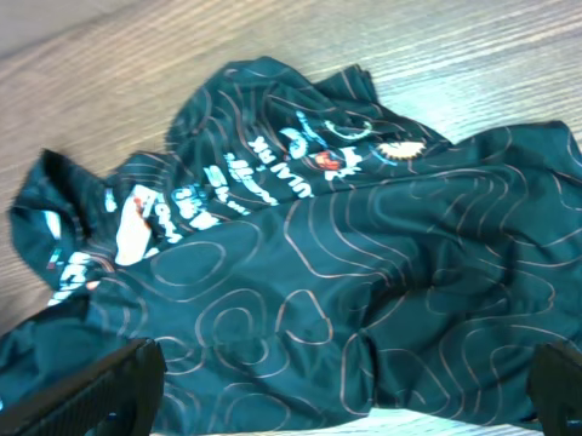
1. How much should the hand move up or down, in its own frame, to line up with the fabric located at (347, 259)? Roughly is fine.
99mm down
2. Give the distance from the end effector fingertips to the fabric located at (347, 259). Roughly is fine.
~235mm
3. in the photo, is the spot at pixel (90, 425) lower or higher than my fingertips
lower
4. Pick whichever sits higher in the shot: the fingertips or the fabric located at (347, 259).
the fabric located at (347, 259)
